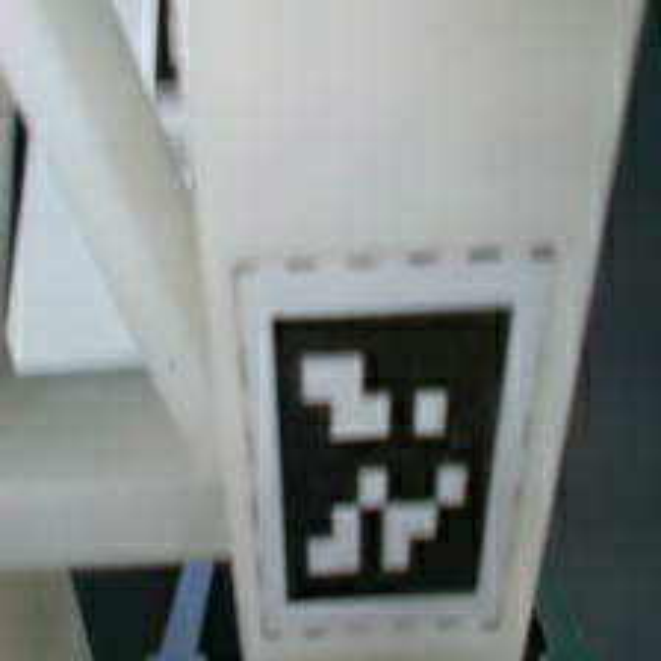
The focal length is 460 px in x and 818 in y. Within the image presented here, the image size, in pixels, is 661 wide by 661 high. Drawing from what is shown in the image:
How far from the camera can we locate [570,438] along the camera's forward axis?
0.205 meters

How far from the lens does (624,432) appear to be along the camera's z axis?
0.688 feet

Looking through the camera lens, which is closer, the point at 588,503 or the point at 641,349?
the point at 588,503

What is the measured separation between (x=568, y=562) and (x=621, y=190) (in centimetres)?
12.3

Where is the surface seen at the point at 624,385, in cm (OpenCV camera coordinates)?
(13.3, 1.5, 21.6)

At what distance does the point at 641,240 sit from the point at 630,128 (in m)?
0.044

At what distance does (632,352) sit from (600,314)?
0.057 ft

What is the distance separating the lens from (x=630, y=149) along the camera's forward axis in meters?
0.256

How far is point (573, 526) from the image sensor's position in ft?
0.643

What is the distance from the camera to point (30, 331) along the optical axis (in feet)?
0.619

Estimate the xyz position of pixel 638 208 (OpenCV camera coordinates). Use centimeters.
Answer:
(15.9, -3.5, 24.5)

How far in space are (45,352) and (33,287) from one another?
0.019 metres

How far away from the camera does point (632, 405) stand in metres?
0.214

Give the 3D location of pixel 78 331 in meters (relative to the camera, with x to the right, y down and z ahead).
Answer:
(-0.105, 0.001, 0.191)

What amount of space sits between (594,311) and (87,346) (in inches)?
8.97

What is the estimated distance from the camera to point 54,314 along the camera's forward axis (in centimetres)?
19.2

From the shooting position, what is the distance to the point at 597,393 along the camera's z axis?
21.3 centimetres

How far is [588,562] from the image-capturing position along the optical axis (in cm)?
19.3

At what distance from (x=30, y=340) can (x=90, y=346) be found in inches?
0.89
